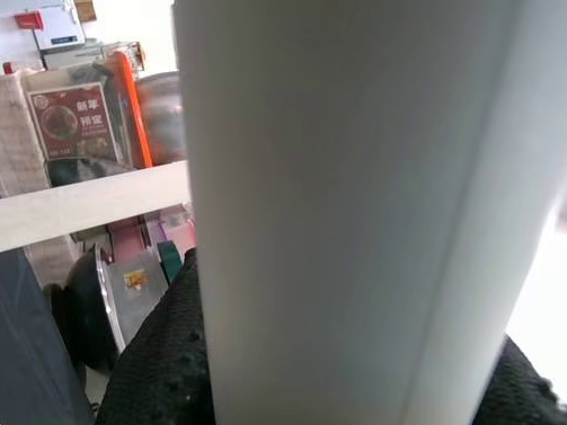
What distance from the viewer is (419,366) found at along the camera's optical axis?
6.1 cm

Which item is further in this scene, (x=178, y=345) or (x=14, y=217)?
(x=14, y=217)

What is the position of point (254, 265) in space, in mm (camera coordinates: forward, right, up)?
(57, -4, -7)

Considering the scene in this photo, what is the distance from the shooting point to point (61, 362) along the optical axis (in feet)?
2.797

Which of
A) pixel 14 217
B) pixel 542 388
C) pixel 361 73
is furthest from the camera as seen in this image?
pixel 14 217

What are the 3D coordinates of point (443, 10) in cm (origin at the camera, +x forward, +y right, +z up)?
(4.5, 1.6, 2.0)

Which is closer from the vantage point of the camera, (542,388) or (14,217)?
(542,388)

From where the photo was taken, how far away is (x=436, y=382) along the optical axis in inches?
2.48

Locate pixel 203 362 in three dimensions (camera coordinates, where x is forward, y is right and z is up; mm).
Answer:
(66, -12, -22)

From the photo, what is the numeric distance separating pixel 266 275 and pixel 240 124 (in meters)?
0.019

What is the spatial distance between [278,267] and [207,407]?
0.025m

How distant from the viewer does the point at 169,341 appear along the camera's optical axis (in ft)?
0.222

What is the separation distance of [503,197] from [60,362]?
3.125ft

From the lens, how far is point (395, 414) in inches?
2.53

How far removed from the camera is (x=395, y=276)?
54 mm

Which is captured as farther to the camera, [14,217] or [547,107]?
[14,217]

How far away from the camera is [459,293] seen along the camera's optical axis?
5.6 cm

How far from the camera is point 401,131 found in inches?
1.94

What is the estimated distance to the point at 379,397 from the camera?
6.3 centimetres

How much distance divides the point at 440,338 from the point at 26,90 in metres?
1.400

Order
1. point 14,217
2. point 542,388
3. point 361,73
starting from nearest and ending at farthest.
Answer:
point 361,73 < point 542,388 < point 14,217
